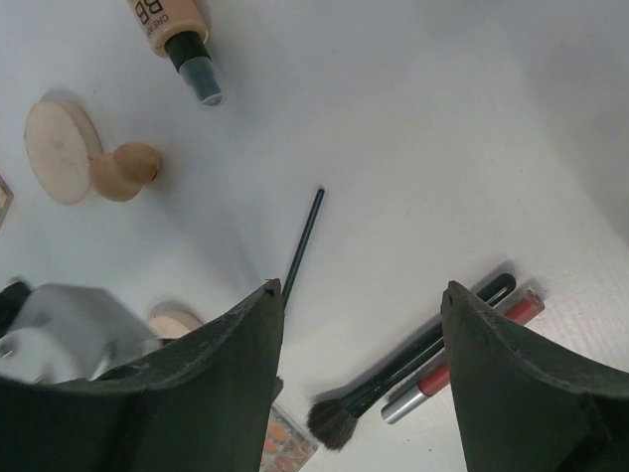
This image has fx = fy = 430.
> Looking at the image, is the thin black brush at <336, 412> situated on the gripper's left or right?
Left
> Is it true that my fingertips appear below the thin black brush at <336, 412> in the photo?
No
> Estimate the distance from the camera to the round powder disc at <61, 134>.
Approximately 0.356 meters
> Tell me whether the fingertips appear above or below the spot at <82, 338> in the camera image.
Above
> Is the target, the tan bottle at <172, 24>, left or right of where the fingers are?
Left
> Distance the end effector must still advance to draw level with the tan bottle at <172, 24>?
Approximately 0.176 meters
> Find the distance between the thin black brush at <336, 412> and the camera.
Approximately 0.301 meters
